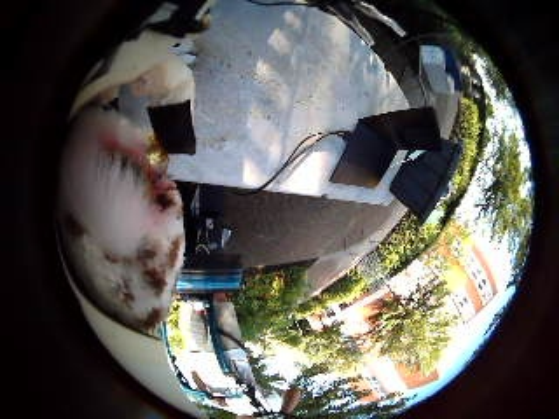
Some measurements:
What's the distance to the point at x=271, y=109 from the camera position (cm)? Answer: About 27.7 cm.
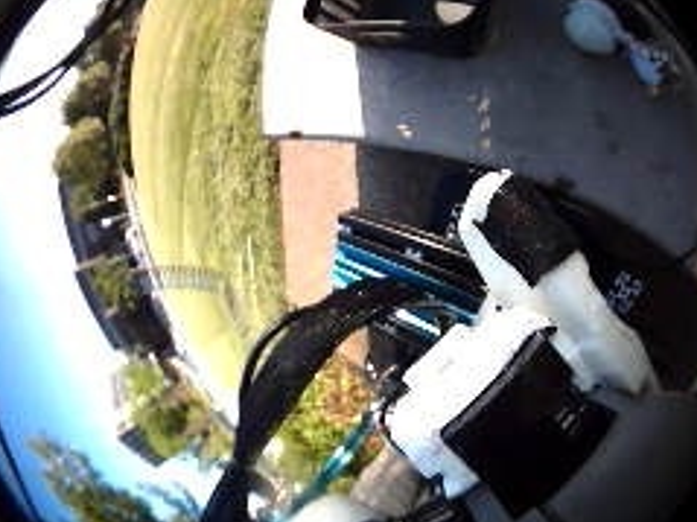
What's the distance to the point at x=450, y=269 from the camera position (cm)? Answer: About 26.2 cm.
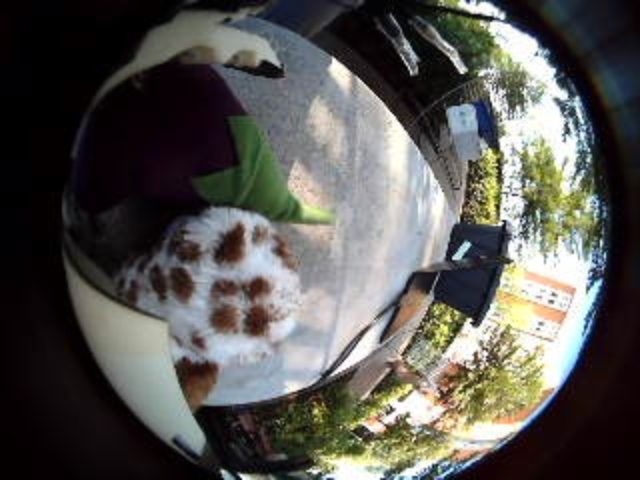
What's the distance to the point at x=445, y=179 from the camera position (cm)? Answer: About 183.3 cm.
